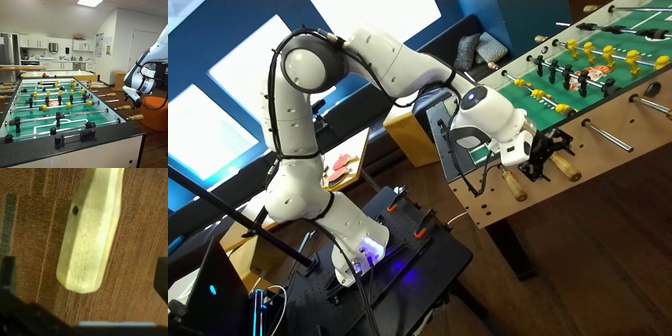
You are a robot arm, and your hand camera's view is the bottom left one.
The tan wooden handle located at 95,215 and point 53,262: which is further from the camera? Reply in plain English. Point 53,262 is farther.
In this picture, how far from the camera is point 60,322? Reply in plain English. It's roughly 90 mm from the lens.
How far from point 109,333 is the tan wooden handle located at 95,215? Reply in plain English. ~96 mm
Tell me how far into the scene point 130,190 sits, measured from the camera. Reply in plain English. Somewhere near 1151 mm.
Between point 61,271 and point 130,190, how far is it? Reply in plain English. Approximately 1019 mm.
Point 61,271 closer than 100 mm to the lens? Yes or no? no
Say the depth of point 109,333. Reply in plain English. The depth is 97 mm.
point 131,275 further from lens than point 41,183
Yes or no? yes
